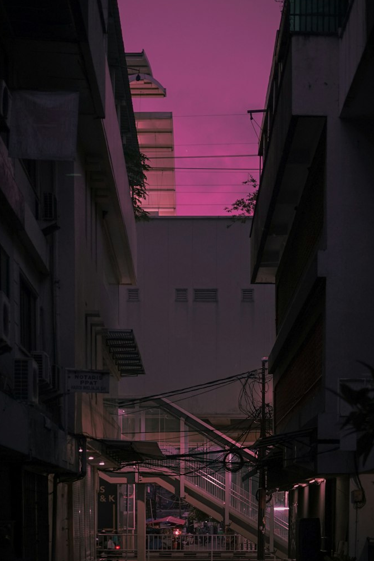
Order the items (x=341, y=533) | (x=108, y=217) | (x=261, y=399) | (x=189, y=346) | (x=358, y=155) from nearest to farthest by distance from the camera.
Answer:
(x=358, y=155)
(x=341, y=533)
(x=108, y=217)
(x=261, y=399)
(x=189, y=346)

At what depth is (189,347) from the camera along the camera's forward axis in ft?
173

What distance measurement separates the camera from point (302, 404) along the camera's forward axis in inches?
1041

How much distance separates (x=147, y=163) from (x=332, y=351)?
131ft

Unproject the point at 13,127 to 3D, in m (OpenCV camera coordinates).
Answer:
(-2.63, -2.31, 16.75)

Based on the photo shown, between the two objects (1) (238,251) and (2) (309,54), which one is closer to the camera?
(2) (309,54)

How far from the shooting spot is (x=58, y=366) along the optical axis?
2199 cm

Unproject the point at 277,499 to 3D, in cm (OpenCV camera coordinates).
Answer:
(490, 1186, 5973)

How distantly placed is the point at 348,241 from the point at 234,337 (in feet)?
106

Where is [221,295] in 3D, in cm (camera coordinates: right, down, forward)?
(163, 71, 5297)

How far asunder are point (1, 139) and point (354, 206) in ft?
23.6

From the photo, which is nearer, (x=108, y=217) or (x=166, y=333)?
(x=108, y=217)

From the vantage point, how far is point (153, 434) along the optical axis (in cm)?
4891

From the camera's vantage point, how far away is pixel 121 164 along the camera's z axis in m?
32.0

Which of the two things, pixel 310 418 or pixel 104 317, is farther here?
pixel 104 317

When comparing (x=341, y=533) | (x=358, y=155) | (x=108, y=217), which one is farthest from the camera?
(x=108, y=217)

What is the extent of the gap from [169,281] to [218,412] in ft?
21.9

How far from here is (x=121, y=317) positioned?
2054 inches

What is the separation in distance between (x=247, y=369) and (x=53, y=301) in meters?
28.8

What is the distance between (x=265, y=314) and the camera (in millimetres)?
52864

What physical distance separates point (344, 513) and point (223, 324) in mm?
28098

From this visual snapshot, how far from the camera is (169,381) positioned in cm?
5181

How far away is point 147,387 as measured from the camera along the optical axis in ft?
170
